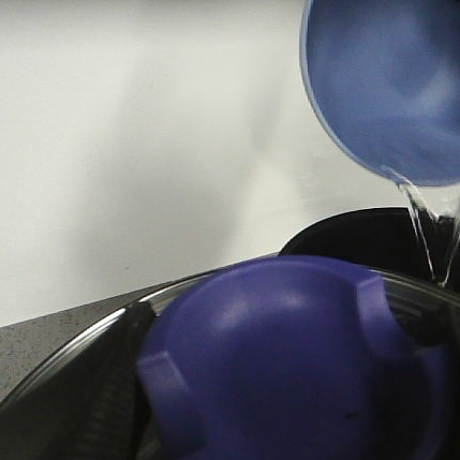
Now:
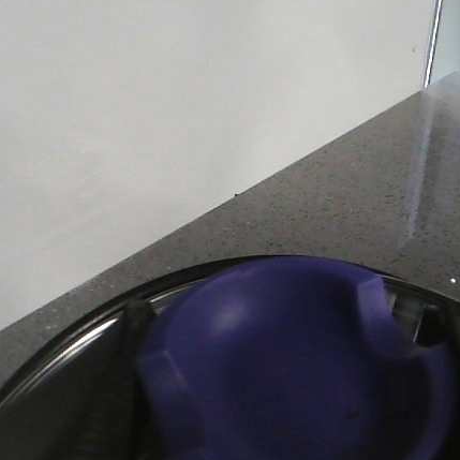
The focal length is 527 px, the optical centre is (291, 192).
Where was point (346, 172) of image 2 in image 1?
out of view
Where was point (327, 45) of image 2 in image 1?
out of view
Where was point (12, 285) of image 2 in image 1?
[253, 235]
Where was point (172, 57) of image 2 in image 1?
hidden
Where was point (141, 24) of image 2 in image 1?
hidden
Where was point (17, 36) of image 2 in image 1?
[299, 76]
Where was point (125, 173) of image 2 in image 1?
[336, 177]
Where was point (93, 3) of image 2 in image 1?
hidden
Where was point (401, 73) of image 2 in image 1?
out of view
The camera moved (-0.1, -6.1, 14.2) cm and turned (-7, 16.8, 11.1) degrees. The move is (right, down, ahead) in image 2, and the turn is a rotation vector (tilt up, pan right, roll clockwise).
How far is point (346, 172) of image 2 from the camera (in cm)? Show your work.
Match in image 1: out of view, so can't triangulate
Depth ≈ 52.8 cm
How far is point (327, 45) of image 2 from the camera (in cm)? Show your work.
Match in image 1: out of view, so can't triangulate
Depth ≈ 51.2 cm
